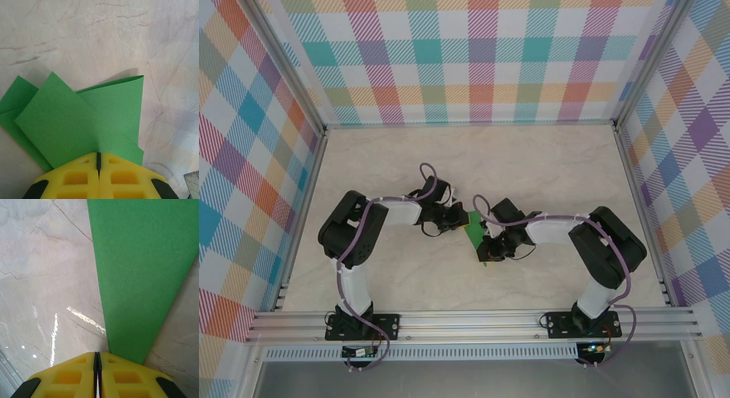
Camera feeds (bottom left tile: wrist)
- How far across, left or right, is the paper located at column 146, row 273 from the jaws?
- 1.8 centimeters right
